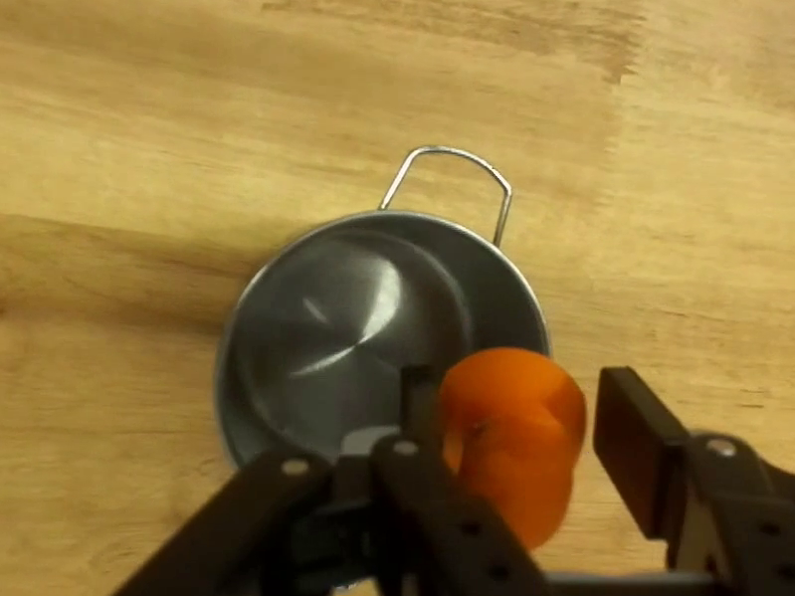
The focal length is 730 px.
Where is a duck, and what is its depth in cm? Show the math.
Position in the image: (516, 447)
Endpoints: (453, 366), (571, 486)
Apparent size = sqrt((571 - 453)^2 + (486 - 366)^2) = 168 px
True size ≈ 3.7 cm
Distance from the camera = focal length * true size / apparent size = 730 * 3.7 / 168 = 16.1 cm
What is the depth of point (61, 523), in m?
0.26
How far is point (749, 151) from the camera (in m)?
0.28
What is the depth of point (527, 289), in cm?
20.7
